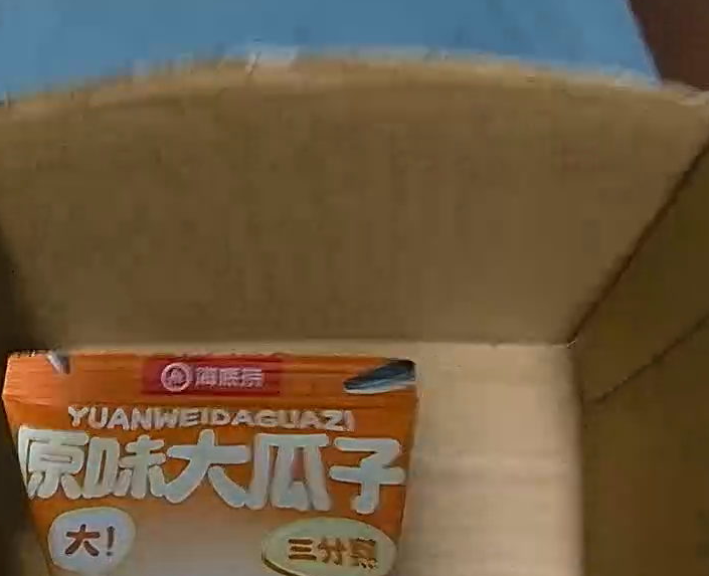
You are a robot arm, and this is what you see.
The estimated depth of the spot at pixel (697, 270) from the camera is 117 mm.
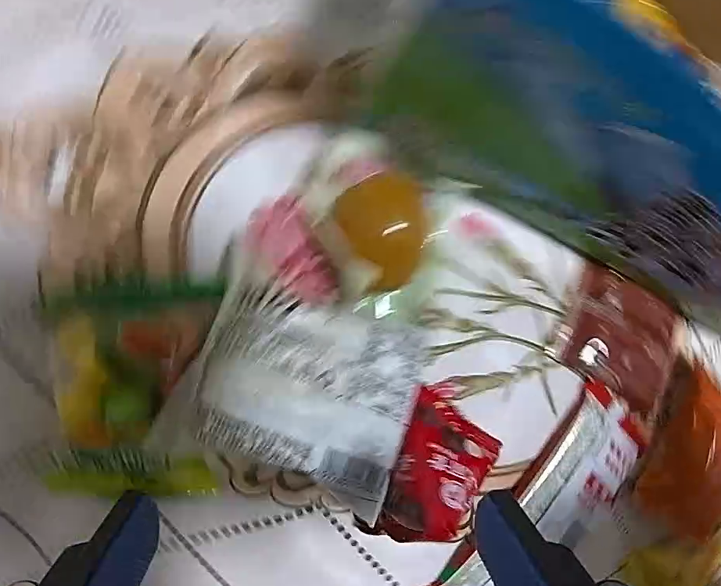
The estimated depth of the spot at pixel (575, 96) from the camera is 120 mm.
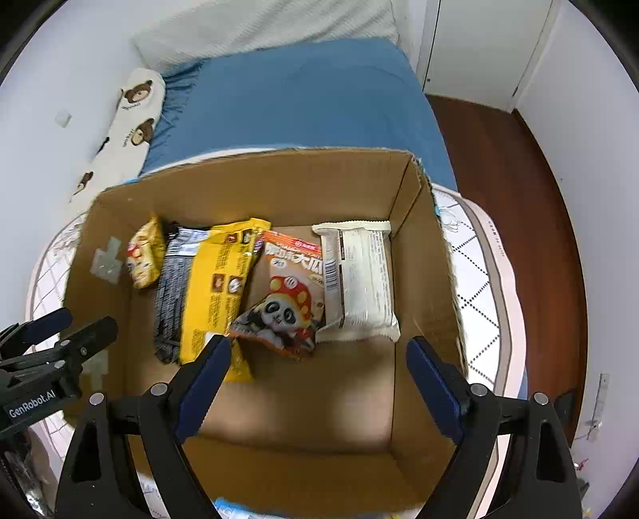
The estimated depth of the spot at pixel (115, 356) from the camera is 206 mm.
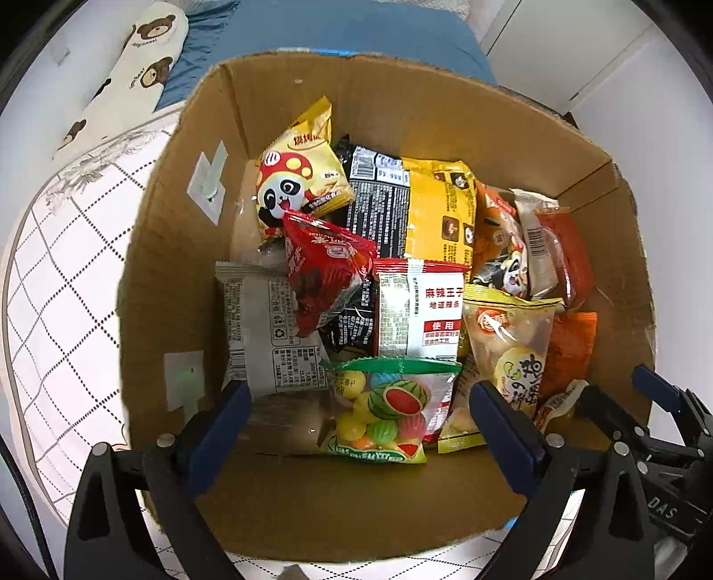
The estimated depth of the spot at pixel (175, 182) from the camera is 104 mm.
